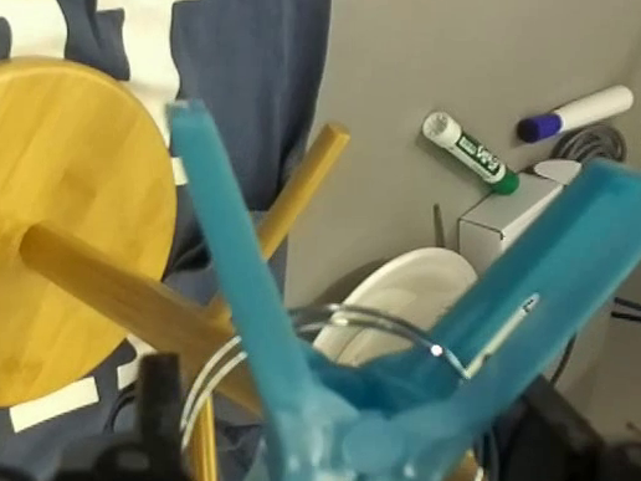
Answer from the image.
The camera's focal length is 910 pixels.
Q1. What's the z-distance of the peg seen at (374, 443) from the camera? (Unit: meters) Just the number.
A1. 0.162

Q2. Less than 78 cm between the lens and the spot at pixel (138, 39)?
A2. yes

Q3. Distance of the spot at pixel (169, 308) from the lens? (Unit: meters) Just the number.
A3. 0.329

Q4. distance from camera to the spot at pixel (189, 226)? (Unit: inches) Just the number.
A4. 18.8

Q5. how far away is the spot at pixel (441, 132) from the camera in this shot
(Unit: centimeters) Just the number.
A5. 61.7

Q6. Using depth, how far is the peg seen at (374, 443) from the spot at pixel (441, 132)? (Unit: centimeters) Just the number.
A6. 47.2

